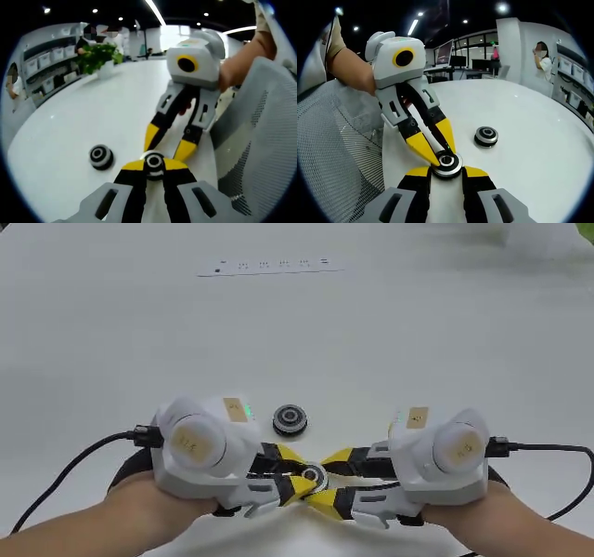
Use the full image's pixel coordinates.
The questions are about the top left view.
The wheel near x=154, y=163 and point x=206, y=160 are 8.4 centimeters apart.
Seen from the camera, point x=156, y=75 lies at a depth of 55.3 centimeters.
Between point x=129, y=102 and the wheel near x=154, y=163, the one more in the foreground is the wheel near x=154, y=163.
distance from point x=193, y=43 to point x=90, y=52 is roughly 74.5 centimeters
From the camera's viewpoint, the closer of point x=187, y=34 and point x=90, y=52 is point x=90, y=52.
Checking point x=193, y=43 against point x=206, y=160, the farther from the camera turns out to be point x=206, y=160.
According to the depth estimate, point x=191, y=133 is 11.5 centimeters from the camera.
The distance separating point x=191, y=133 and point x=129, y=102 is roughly 23.0 centimeters.
